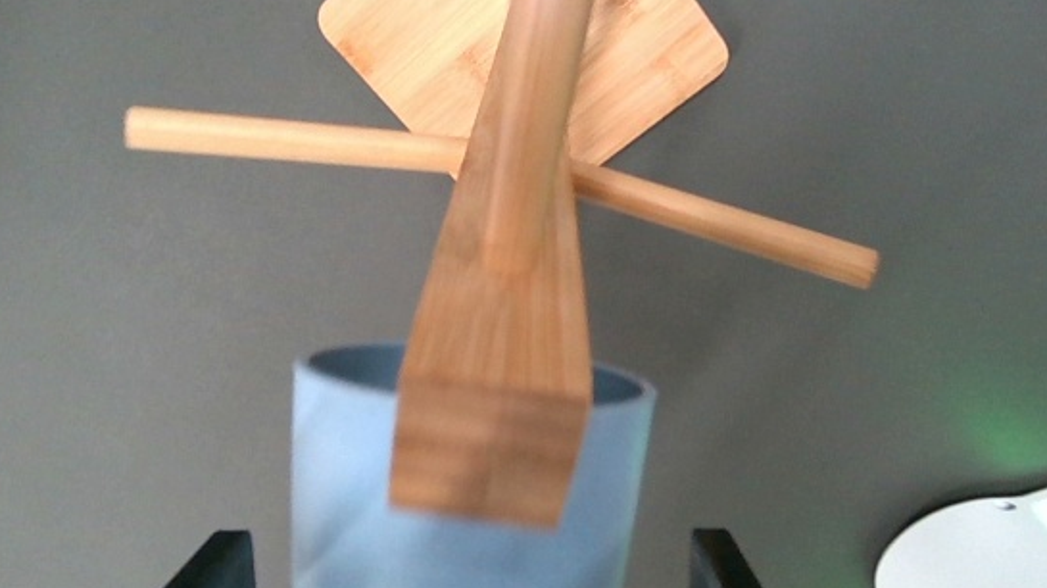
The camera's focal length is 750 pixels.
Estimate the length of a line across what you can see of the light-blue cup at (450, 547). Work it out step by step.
True size ≈ 6.7 cm
Opposite edges: (294, 547), (627, 547)
Size in pixels = 627 - 294 = 333 px
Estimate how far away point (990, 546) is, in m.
0.492
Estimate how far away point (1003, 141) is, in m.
0.421
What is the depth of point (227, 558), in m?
0.138
